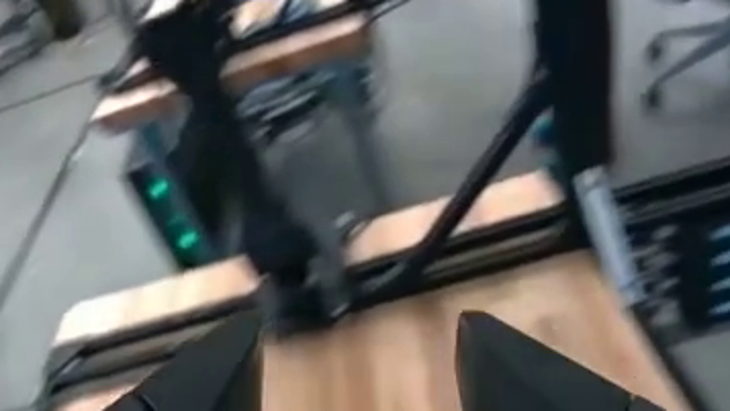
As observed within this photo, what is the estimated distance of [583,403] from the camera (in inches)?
2.91

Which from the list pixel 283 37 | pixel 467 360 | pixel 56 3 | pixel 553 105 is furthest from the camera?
pixel 56 3

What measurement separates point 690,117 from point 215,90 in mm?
2405

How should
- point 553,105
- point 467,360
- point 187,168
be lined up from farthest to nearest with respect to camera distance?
1. point 187,168
2. point 553,105
3. point 467,360

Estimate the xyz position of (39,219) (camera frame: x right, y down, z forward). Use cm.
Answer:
(-171.5, 7.5, 335.8)

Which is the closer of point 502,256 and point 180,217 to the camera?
point 502,256

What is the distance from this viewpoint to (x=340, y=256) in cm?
89.5

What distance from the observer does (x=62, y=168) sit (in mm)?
3822

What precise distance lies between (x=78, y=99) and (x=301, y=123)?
7.843 feet

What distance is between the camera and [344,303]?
85.3 centimetres

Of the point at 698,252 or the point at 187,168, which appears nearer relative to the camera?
the point at 698,252

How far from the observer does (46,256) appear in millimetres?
3041

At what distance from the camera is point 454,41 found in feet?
11.804

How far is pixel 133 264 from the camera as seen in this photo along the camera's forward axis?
2781 millimetres

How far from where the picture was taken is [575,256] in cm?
83.8

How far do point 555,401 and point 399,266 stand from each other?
790mm

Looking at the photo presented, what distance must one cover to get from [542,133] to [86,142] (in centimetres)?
383.2

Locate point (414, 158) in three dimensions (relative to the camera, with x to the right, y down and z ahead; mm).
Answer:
(197, -192, 2781)

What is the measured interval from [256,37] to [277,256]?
49.59 inches

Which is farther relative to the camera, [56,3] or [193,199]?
[56,3]

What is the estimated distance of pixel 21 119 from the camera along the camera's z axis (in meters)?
4.737

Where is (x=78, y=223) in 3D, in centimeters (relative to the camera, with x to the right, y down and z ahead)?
(-143.2, 9.2, 320.2)

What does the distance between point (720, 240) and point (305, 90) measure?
2.568 metres
